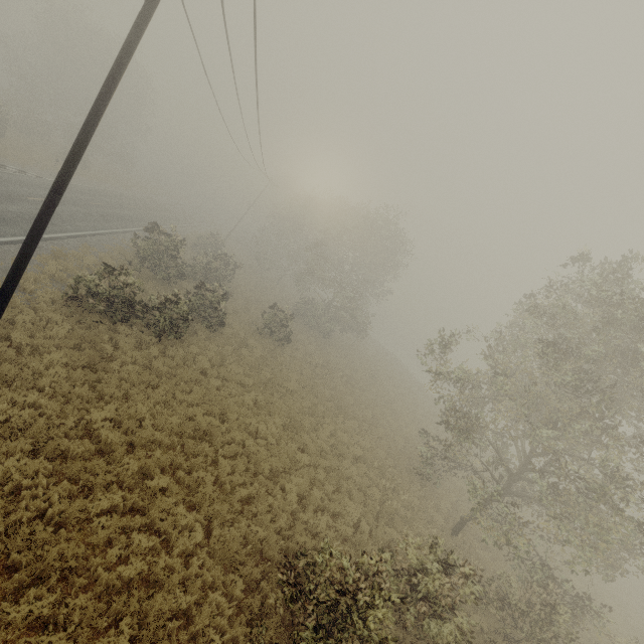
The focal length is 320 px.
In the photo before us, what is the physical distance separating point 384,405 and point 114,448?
2129 cm

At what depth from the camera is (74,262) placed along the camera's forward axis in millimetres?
17219

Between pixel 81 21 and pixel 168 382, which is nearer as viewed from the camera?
pixel 168 382

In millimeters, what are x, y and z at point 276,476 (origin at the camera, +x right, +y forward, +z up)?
(-1737, 12219, -5861)

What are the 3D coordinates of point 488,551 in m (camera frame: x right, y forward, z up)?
(8.36, 16.16, -11.54)

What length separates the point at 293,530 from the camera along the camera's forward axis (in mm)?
9812

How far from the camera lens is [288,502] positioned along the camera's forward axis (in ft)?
35.3

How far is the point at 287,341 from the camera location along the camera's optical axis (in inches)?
978

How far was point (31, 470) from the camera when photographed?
7.16m

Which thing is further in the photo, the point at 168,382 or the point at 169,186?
the point at 169,186

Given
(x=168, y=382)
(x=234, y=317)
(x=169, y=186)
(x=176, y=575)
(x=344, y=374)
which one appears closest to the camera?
(x=176, y=575)

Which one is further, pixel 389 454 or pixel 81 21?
pixel 81 21

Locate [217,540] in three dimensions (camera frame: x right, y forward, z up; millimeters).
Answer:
(-2817, 8711, -5921)

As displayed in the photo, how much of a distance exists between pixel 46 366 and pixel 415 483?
17.3 m

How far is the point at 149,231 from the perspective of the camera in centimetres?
1989

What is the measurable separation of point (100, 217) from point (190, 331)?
15.3 metres

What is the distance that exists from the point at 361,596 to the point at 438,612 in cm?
333

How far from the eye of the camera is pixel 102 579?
21.1 ft

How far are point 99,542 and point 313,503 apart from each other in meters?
6.78

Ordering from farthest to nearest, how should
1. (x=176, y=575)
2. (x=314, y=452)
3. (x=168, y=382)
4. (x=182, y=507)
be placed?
(x=314, y=452) > (x=168, y=382) > (x=182, y=507) > (x=176, y=575)

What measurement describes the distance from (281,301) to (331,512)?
2841cm

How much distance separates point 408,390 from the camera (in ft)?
114
